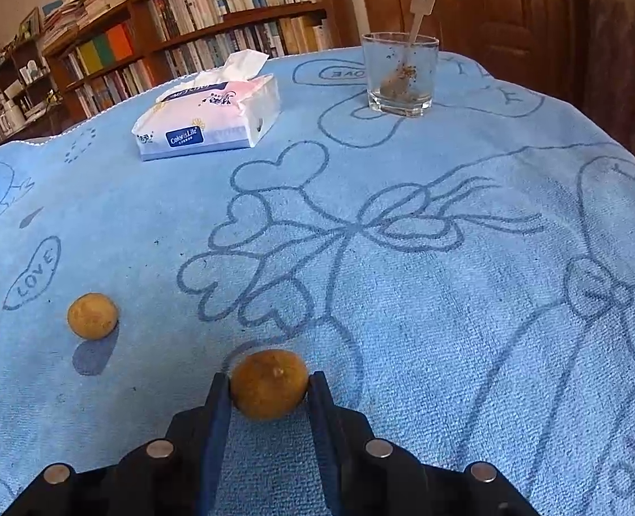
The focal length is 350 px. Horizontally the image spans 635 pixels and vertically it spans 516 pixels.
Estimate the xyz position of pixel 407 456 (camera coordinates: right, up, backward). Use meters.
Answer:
(0.023, -0.045, -0.070)

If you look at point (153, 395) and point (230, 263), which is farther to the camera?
point (230, 263)

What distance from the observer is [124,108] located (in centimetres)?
43.2

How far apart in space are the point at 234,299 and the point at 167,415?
0.07 m

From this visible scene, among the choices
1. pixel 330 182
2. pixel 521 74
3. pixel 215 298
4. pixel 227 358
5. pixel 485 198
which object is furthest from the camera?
pixel 521 74

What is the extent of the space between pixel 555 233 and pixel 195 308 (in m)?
0.21

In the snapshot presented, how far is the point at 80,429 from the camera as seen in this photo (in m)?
0.12

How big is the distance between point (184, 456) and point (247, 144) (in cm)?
26.2

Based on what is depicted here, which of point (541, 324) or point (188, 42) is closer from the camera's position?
point (541, 324)

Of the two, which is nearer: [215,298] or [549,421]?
[549,421]

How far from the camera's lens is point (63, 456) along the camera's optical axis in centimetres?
11.2

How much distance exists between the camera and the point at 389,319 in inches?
6.01

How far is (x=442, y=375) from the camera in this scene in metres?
0.13

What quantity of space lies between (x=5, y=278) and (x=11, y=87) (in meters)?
2.97

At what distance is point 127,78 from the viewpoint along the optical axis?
1.40m

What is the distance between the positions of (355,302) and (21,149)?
590 millimetres

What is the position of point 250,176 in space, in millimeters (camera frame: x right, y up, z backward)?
(-49, 61, -253)

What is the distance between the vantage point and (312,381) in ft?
0.36

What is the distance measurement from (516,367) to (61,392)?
223 mm

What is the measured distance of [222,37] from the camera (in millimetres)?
1141

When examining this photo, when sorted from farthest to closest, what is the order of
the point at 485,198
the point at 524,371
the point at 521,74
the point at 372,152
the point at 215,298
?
1. the point at 521,74
2. the point at 372,152
3. the point at 485,198
4. the point at 215,298
5. the point at 524,371

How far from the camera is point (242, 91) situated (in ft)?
0.91

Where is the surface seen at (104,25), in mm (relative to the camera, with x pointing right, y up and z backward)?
(-956, 1175, -1172)
